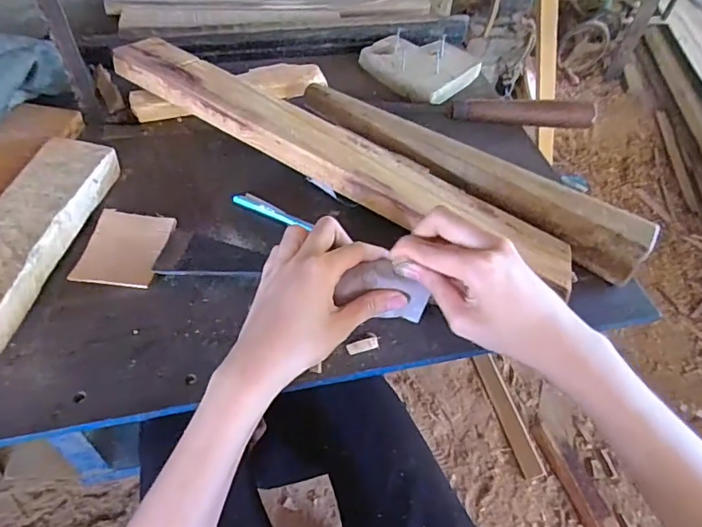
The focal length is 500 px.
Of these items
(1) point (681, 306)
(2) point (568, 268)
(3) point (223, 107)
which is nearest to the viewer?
(2) point (568, 268)

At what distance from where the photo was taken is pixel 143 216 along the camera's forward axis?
1.382ft

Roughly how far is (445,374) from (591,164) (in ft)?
3.54

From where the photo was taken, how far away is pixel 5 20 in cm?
61.8

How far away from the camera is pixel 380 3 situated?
2.313ft

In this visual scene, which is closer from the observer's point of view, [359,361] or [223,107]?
[359,361]

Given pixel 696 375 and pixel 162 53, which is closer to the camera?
pixel 162 53

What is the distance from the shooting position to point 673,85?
1.96 meters

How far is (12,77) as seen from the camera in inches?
17.70

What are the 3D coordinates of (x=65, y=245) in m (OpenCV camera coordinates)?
(-0.224, -0.014, 0.391)

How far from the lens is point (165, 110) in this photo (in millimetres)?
510

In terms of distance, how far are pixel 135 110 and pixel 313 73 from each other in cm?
19.7

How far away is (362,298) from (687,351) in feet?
4.31

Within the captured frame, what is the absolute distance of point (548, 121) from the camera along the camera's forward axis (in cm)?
55.2

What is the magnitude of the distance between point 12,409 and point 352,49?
0.52m

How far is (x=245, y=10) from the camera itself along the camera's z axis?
692mm

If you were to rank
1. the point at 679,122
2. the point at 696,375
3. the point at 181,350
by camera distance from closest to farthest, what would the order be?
the point at 181,350
the point at 696,375
the point at 679,122

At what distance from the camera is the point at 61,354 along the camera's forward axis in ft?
1.14

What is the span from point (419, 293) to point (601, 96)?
201.7 cm

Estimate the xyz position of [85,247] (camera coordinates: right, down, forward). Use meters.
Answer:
(-0.211, -0.012, 0.398)

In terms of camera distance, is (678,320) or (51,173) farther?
(678,320)

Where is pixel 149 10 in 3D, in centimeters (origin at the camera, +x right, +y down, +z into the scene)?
(-25.9, -32.3, 64.1)

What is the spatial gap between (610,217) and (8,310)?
46.2 centimetres
